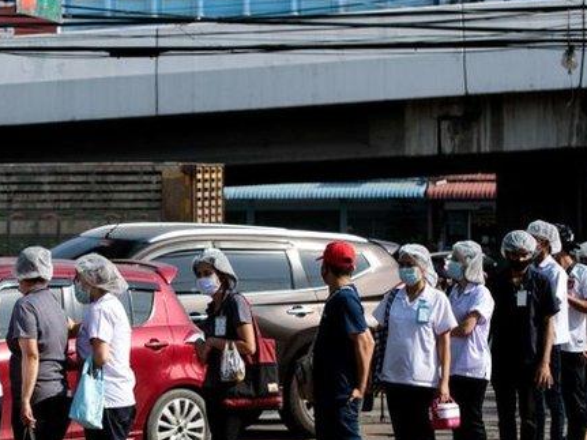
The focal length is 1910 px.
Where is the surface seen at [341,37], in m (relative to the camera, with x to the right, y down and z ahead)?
(0.93, -3.56, 37.38)

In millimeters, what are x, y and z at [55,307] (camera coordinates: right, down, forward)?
(-1383, 507, 11051)

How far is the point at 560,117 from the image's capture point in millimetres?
37131

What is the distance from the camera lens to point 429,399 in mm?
12698

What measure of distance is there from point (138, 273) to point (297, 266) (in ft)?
11.4

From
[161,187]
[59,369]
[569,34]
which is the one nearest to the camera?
[59,369]

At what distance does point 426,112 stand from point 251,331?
86.6 feet

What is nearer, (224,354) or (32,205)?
(224,354)

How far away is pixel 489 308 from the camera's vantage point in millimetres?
13520

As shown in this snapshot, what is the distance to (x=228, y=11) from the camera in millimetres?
66752

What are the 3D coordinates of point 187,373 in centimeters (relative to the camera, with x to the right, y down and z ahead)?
(-84, 122, 1510)

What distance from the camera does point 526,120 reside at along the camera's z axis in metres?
37.3

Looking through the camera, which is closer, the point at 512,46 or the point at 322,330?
the point at 322,330

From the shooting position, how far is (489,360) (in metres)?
13.7

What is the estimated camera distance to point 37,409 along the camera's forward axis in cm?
1098

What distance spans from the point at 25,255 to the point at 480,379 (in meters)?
4.02

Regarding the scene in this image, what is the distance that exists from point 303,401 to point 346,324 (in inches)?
246

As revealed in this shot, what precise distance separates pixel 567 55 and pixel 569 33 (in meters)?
0.42

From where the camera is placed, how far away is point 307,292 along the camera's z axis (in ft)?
60.3

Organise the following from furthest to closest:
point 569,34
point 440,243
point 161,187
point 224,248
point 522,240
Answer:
point 440,243, point 569,34, point 161,187, point 224,248, point 522,240

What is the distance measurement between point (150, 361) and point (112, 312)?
3.88 m

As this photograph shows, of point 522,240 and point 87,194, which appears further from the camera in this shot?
point 87,194

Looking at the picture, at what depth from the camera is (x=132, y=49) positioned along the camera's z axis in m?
29.9
